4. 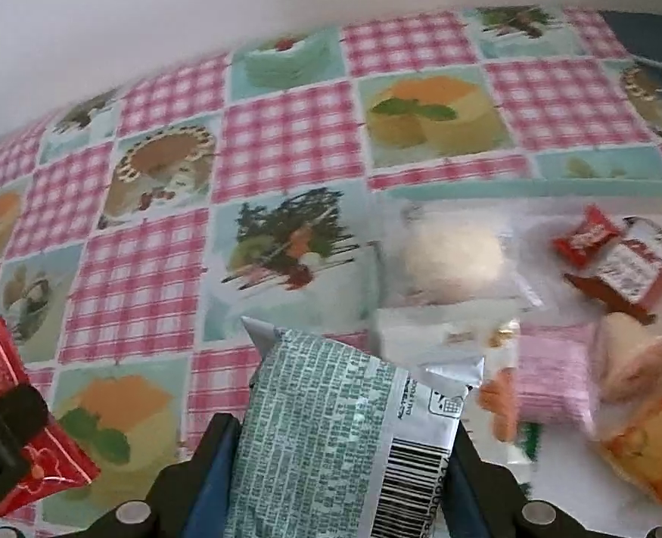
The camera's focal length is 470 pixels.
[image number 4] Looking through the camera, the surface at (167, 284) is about 31.8 centimetres away.
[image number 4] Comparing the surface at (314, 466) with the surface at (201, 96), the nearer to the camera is the surface at (314, 466).
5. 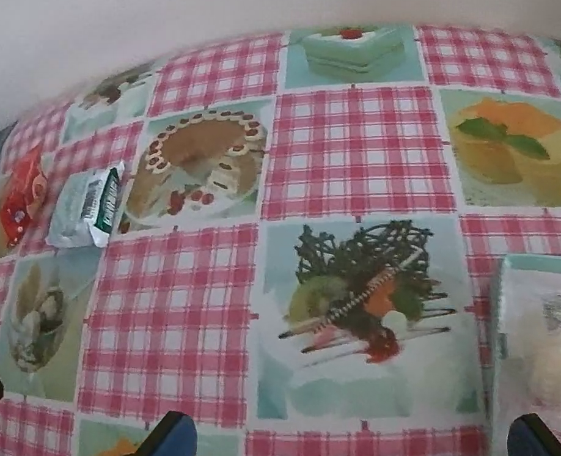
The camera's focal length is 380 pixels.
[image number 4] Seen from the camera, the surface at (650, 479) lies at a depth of 16.5 centimetres.
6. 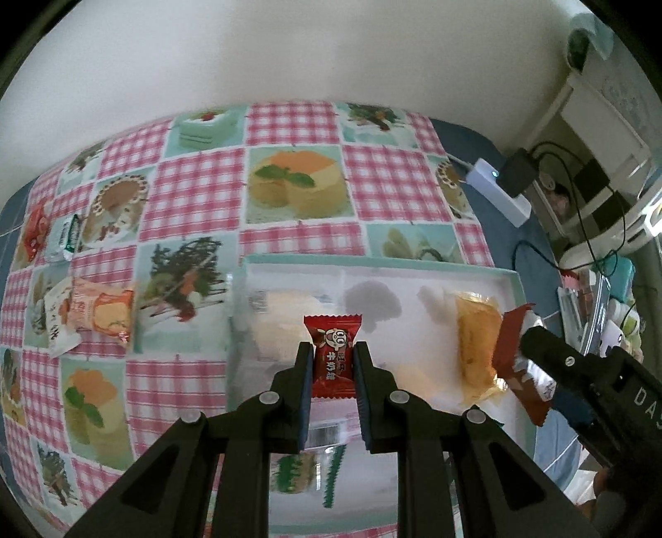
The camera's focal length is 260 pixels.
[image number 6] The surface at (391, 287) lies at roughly 22.9 centimetres from the camera.
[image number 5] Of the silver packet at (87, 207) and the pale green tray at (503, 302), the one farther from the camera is the silver packet.
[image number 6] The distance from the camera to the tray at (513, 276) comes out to 23.3 centimetres.
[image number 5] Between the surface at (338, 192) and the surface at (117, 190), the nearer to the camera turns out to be the surface at (338, 192).
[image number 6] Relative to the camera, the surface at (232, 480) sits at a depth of 4.2 centimetres.
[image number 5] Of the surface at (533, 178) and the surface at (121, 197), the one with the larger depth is the surface at (121, 197).
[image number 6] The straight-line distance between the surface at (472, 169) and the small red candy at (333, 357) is 34.3 centimetres.
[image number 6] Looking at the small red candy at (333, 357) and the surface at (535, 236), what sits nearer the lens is the small red candy at (333, 357).
